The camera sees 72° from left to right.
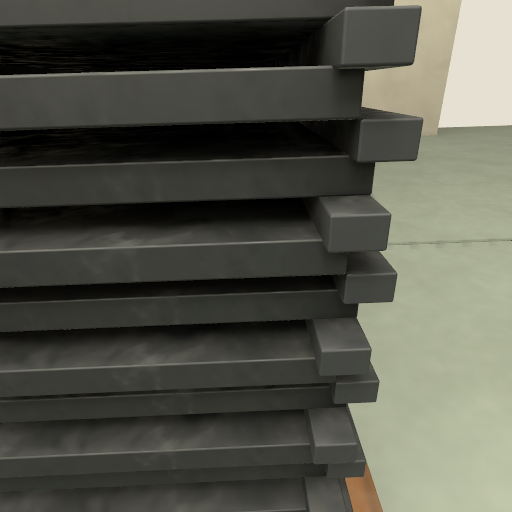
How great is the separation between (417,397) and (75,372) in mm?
828

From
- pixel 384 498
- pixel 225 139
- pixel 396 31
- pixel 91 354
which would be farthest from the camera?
pixel 384 498

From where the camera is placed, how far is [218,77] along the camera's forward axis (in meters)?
0.206

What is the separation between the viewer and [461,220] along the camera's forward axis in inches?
76.60

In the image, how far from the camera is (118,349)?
31.8 centimetres

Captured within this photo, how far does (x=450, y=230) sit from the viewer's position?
71.69 inches

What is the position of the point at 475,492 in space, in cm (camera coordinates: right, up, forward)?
(41.3, -44.5, 66.4)

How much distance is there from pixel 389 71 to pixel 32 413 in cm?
532.7

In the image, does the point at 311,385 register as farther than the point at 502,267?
No

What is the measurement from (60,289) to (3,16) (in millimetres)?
199

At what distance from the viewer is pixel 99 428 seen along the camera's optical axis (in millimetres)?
372

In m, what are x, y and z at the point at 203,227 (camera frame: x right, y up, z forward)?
(-0.042, 0.023, 0.281)

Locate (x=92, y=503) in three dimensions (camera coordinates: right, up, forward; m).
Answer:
(-0.189, -0.287, 0.409)

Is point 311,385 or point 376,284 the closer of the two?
point 376,284

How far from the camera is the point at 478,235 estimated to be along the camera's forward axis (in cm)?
175.3

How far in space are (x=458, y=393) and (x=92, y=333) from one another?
89.0 centimetres

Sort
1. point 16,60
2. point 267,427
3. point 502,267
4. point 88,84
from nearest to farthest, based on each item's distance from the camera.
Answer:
point 88,84 → point 267,427 → point 16,60 → point 502,267

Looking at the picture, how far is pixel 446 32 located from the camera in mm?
4420

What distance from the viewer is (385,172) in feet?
9.919

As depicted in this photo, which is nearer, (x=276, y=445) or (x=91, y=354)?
(x=91, y=354)

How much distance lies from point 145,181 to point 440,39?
553.3 cm

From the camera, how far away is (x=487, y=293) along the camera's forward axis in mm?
1278

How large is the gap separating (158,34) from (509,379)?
3.573 feet
